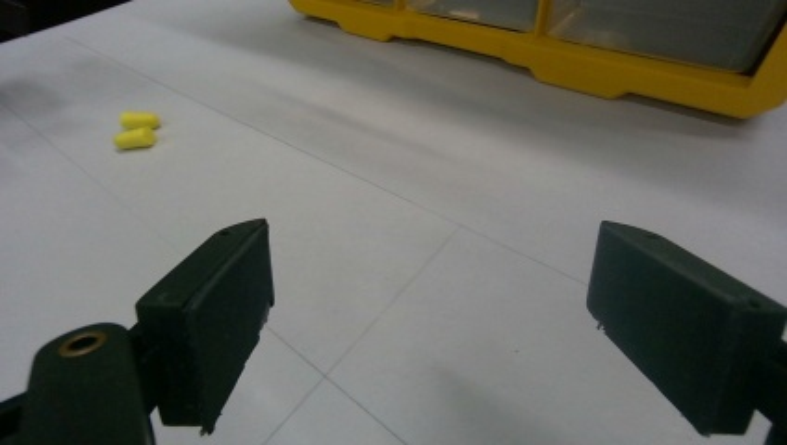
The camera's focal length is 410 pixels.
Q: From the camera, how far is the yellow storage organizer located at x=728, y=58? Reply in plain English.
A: The scene depth at the yellow storage organizer located at x=728, y=58 is 221 mm.
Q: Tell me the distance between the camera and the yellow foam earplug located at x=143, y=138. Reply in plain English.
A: The yellow foam earplug located at x=143, y=138 lies at roughly 264 mm from the camera.
